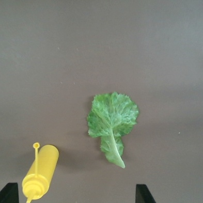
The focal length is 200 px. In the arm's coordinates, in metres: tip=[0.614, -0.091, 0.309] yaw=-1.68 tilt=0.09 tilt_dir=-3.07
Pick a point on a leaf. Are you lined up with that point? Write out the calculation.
Leaf: pixel (111, 121)
Spot straight below the gripper: (83, 114)
Error right in the picture ≈ 0.063 m
Error up in the picture ≈ -0.012 m
Picture right, in the arm's axes = (cos(yaw), sin(yaw)) = (cos(-1.68), sin(-1.68)) = (-0.109, -0.994)
Picture up, in the arm's axes = (-sin(yaw), cos(yaw)) = (0.994, -0.109)
Move = error right * picture right + error up * picture up = 0.063 * (-0.109, -0.994) + (-0.012) * (0.994, -0.109) = (-0.019, -0.061) m
Target = tip + move = (0.614, -0.091) + (-0.019, -0.061) = (0.595, -0.152) m
Distance to move = sqrt((-0.019)^2 + (-0.061)^2) = 0.064 m
Lined up (within 0.02 m)? 0.064 >= 0.02, so no
